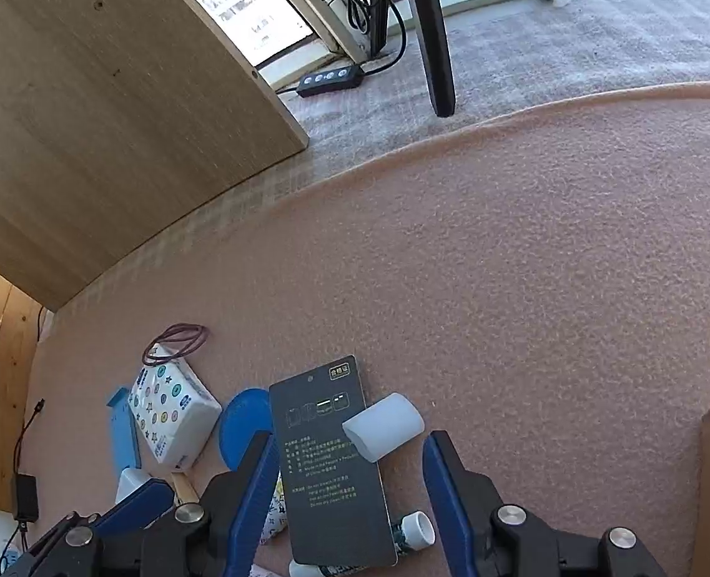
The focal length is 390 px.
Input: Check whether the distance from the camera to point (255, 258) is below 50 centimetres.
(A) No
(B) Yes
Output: (B) Yes
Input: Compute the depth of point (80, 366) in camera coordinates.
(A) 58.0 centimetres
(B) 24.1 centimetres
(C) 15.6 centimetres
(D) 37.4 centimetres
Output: (D) 37.4 centimetres
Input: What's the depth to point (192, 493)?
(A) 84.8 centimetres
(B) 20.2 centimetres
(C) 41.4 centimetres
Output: (B) 20.2 centimetres
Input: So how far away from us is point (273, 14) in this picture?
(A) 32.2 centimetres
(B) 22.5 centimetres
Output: (A) 32.2 centimetres
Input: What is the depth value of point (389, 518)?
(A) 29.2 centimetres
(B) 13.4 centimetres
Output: (B) 13.4 centimetres
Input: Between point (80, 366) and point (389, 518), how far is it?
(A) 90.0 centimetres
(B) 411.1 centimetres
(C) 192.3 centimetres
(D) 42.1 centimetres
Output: (D) 42.1 centimetres
